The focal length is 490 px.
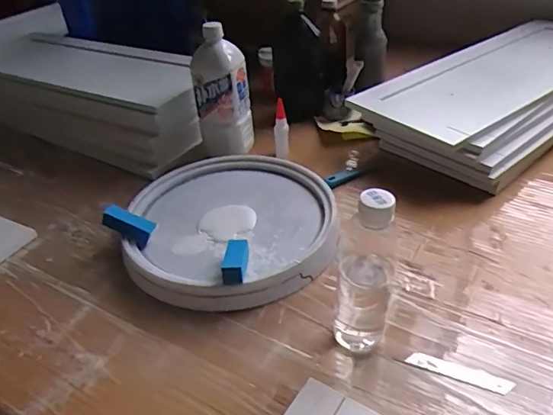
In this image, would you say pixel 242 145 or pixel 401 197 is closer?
pixel 401 197

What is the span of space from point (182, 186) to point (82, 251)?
174mm

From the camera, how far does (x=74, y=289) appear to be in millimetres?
632

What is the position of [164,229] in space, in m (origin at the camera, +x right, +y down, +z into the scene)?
(-0.158, 0.031, 0.697)

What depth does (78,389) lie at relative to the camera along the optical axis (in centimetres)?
51.6

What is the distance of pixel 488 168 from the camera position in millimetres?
728

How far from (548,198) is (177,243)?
55.1 centimetres

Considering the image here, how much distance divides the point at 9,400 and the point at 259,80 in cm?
84.8

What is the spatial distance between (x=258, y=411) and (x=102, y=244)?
347mm

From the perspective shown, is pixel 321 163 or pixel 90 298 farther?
pixel 321 163

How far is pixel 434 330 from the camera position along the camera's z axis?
550 millimetres

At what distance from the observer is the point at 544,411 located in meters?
0.469

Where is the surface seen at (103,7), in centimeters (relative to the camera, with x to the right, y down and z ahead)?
(-51.2, -59.2, 146.0)

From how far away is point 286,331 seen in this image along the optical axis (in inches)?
22.15

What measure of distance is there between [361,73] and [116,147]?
2.505 ft

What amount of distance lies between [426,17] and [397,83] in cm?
91.7

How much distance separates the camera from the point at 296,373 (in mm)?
515

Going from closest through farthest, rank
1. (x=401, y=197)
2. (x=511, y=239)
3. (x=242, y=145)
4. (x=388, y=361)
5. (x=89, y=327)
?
(x=388, y=361) → (x=89, y=327) → (x=511, y=239) → (x=401, y=197) → (x=242, y=145)

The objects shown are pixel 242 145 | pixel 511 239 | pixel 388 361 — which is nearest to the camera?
pixel 388 361

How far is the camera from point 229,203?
2.393ft

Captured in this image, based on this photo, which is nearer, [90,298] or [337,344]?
[337,344]

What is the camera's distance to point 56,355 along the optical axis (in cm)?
55.1

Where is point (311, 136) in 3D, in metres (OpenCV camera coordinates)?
(0.066, -0.135, 0.936)
